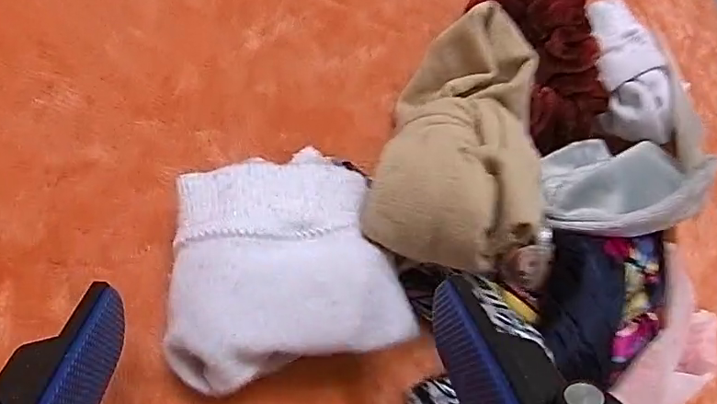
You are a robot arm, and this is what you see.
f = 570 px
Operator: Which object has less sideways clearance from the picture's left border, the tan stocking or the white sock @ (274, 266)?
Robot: the white sock
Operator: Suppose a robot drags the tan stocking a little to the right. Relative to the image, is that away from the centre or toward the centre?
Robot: away from the centre
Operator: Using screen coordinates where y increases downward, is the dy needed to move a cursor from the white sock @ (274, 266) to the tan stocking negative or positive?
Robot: negative
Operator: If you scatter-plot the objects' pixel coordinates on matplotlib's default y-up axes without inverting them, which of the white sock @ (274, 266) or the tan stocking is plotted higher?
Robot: the white sock
